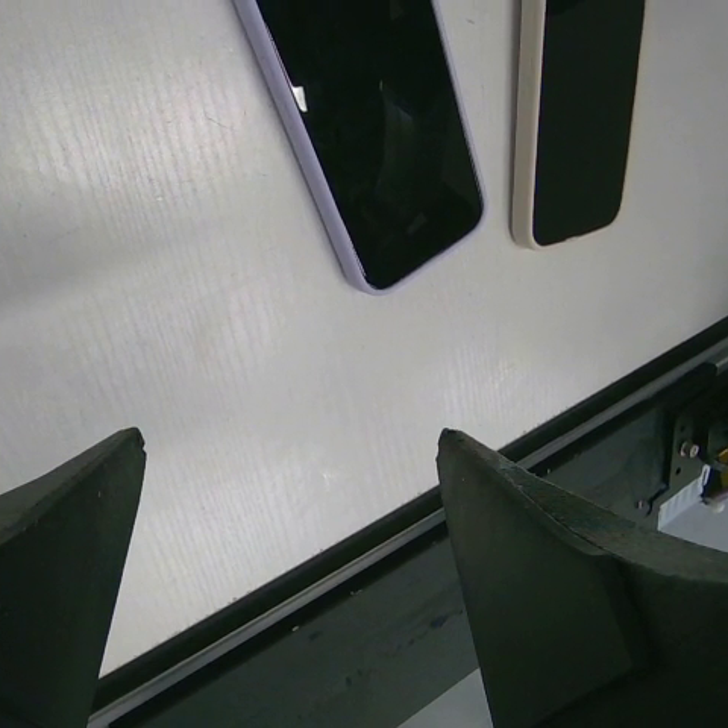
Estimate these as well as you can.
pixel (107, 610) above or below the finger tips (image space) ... below
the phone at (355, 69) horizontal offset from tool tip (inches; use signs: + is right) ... 0.9
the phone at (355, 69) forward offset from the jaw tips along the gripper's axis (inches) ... 5.6
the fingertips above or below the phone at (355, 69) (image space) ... below
